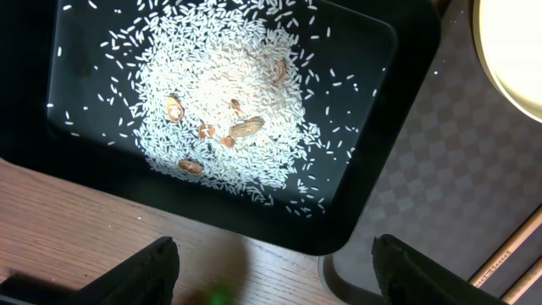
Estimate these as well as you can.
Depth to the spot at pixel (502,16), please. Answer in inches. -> It's about 7.6 in away.
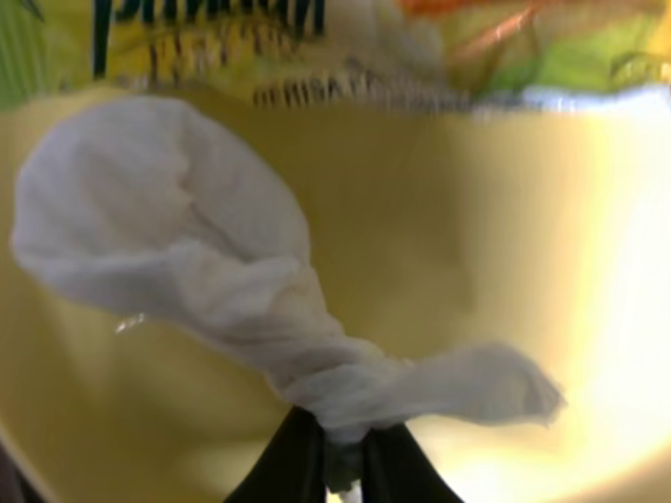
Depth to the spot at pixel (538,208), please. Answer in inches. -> It's about 3.8 in away.
